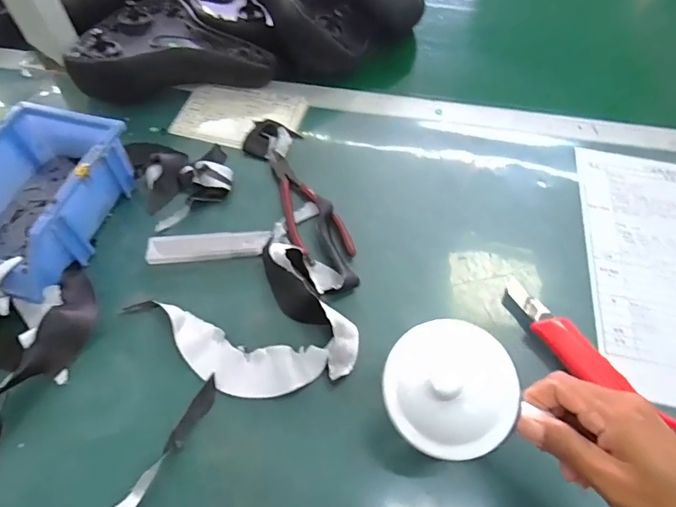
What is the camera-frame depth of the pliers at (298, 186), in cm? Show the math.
Edges: (275, 151), (349, 257)
Physical size across the view ≈ 13.7 cm
Apparent size = √((349 − 275)² + (257 − 151)²) = 129 px
Focal length ≈ 450 px
Depth = focal length × physical size ÷ apparent size = 450 × 13.7 ÷ 129 = 47.8 cm
